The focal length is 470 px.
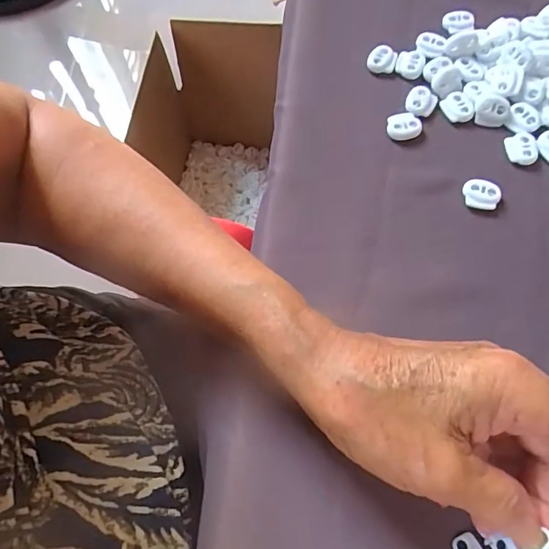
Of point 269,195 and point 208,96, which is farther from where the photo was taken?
point 208,96

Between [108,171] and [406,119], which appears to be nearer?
[108,171]

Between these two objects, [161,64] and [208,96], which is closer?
[161,64]

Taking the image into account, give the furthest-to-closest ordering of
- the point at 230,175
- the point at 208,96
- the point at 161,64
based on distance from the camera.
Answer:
1. the point at 230,175
2. the point at 208,96
3. the point at 161,64

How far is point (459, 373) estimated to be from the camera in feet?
0.589

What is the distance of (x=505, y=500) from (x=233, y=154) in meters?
0.795

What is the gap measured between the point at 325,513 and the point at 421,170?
210 millimetres

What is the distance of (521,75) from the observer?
311 millimetres

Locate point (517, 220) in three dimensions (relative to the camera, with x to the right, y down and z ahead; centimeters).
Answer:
(14.8, -3.3, 28.8)

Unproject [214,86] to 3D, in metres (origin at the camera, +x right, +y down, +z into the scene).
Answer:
(-0.098, -0.308, 0.775)

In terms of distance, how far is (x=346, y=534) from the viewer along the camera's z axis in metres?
0.230

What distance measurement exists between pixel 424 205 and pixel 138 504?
0.238m

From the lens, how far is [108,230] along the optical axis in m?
0.241

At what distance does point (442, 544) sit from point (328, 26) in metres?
0.339

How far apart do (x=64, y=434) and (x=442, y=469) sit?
0.182 meters

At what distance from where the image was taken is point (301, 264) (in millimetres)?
287

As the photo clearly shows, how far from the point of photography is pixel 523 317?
0.879 feet

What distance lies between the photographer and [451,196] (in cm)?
29.7

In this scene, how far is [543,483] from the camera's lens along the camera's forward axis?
0.649 feet

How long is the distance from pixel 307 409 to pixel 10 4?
4.164 ft

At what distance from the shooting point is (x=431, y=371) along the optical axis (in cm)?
18.2

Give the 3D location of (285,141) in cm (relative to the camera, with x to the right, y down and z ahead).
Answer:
(0.7, -9.0, 31.9)

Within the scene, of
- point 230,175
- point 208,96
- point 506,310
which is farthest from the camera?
point 230,175
